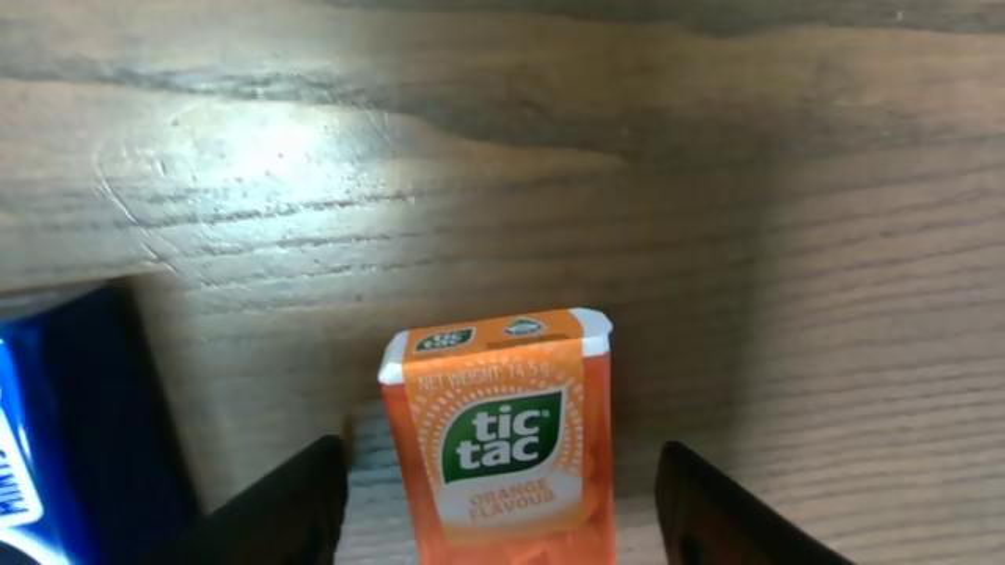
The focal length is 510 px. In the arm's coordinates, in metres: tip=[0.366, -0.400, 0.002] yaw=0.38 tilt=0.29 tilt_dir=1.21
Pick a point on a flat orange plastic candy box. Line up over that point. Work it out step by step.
Flat orange plastic candy box: pixel (503, 440)
Where the gripper would land: (492, 472)
Gap right in the picture ≈ 0.000 m
Gap up in the picture ≈ 0.014 m
Picture right, in the arm's axes = (cos(yaw), sin(yaw)) = (cos(0.38), sin(0.38)) = (0.929, 0.371)
Picture up, in the arm's axes = (-sin(yaw), cos(yaw)) = (-0.371, 0.929)
Move = gap right * picture right + gap up * picture up = 0.000 * (0.929, 0.371) + 0.014 * (-0.371, 0.929) = (-0.005, 0.013) m
Goal = tip + move = (0.366, -0.400) + (-0.005, 0.013) = (0.361, -0.387) m
Length of the move = sqrt((-0.005)^2 + 0.013^2) = 0.014 m
Already lined up (within 0.02 m)? 0.014 < 0.02, so yes
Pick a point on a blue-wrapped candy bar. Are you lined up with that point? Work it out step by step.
Blue-wrapped candy bar: pixel (63, 424)
Where the gripper would land: (492, 472)
Gap right in the picture ≈ -0.063 m
Gap up in the picture ≈ 0.022 m
Picture right, in the arm's axes = (cos(yaw), sin(yaw)) = (cos(0.38), sin(0.38)) = (0.929, 0.371)
Picture up, in the arm's axes = (-sin(yaw), cos(yaw)) = (-0.371, 0.929)
Move = gap right * picture right + gap up * picture up = -0.063 * (0.929, 0.371) + 0.022 * (-0.371, 0.929) = (-0.067, -0.003) m
Goal = tip + move = (0.366, -0.400) + (-0.067, -0.003) = (0.299, -0.403) m
Length of the move = sqrt((-0.067)^2 + (-0.003)^2) = 0.067 m
Lined up (within 0.02 m)? 0.067 >= 0.02, so no
